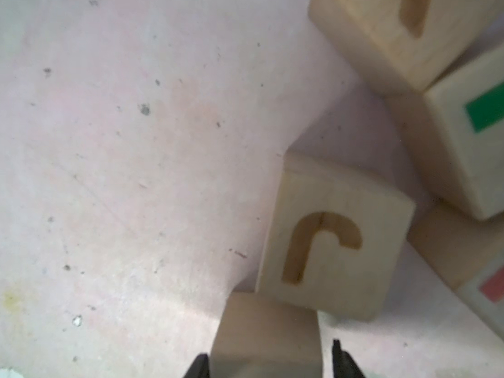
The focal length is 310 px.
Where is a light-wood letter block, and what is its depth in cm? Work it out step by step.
Pixel: (265, 355)
Edge pixels: (209, 368), (322, 373)
Size in pixels = sqrt((322 - 209)^2 + (373 - 368)^2) = 113 px
Actual size: about 2.8 cm
Distance from the camera = focal length * actual size / size in pixels = 310 * 2.8 / 113 = 7.7 cm
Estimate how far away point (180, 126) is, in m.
0.095
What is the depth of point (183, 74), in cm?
9.1
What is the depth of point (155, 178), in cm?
9.9
